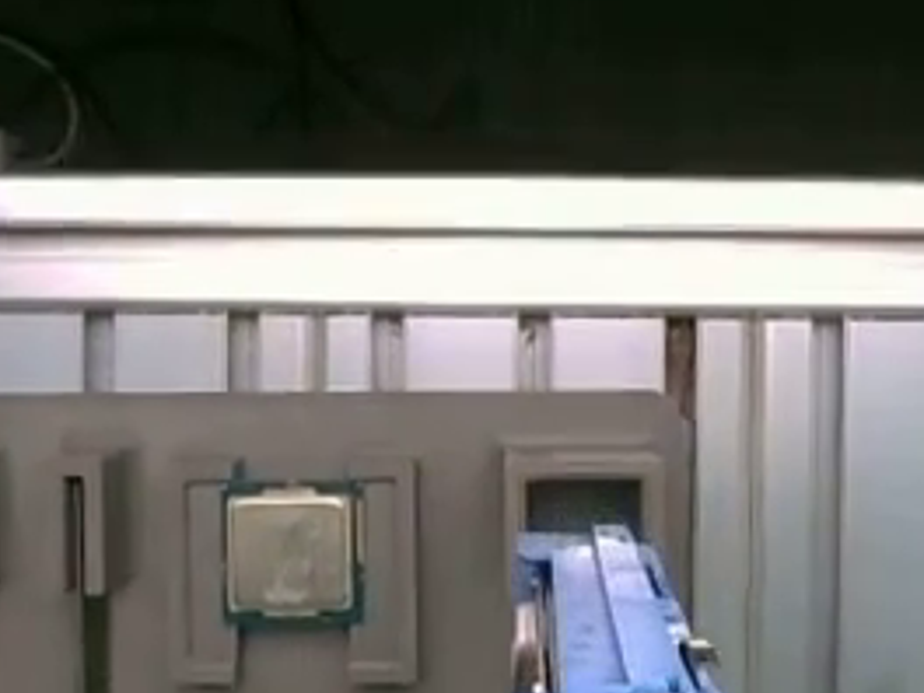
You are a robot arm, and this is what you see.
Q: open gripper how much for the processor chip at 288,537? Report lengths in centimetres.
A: 3.4
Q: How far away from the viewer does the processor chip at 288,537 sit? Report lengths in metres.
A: 0.359
